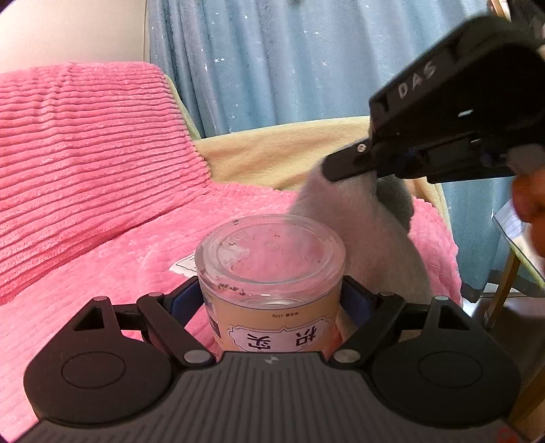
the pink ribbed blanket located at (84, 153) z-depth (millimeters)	370
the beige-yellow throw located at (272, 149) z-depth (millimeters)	564
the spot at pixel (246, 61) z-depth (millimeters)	691
